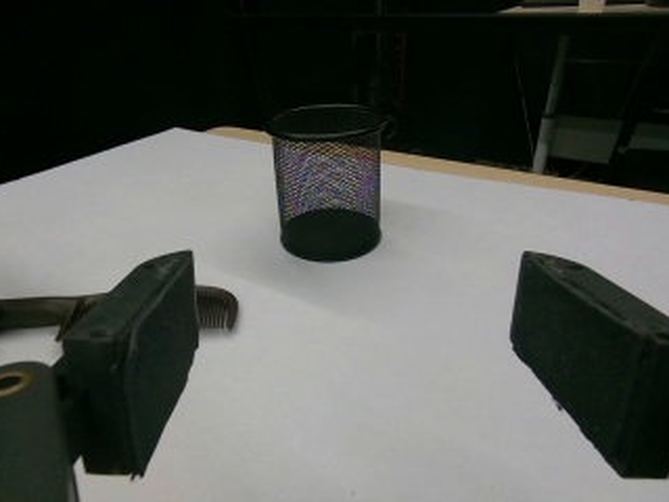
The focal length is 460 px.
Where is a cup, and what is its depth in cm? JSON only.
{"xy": [327, 134], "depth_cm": 29.8}
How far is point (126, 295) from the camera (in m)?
0.077
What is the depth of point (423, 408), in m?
0.226
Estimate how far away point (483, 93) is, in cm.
172.5
